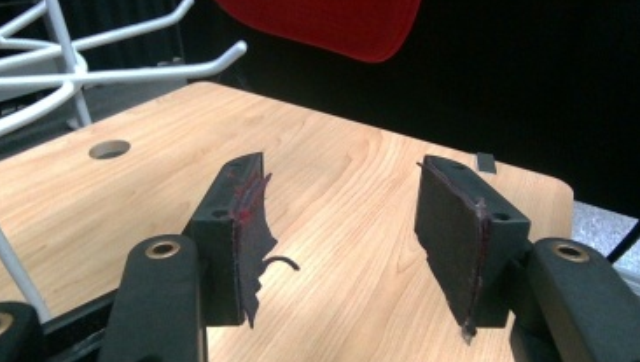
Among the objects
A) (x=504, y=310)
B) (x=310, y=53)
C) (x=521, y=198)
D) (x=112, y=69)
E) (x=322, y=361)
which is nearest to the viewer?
(x=504, y=310)

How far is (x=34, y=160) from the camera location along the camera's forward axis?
0.45 metres

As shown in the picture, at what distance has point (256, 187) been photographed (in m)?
0.09

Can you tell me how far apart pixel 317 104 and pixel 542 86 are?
0.79m

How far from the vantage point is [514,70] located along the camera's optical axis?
1123mm

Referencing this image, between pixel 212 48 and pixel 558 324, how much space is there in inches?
63.97

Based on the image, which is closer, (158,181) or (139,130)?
(158,181)

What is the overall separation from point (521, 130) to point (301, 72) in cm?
81.2

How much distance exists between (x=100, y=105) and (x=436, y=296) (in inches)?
85.27

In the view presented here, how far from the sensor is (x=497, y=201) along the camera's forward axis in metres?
0.08

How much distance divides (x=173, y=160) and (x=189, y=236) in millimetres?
422

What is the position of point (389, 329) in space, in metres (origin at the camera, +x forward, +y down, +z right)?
(0.283, 0.110, 0.051)

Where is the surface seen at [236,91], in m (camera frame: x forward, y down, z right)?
(0.654, -0.155, -0.145)

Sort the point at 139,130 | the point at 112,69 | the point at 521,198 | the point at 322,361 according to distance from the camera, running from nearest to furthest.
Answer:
the point at 322,361 → the point at 521,198 → the point at 139,130 → the point at 112,69

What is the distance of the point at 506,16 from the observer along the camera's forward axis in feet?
3.50

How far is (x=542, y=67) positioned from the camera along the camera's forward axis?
3.558 feet

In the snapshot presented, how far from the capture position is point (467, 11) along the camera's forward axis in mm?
1109

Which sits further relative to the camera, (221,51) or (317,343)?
(221,51)

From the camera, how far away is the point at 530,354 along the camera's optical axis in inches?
2.73

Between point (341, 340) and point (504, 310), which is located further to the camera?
point (341, 340)

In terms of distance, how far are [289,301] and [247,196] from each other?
23.3 cm

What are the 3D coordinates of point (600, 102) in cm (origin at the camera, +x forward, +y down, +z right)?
(106.0, -21.7, 77.3)

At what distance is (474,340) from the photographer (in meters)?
0.28
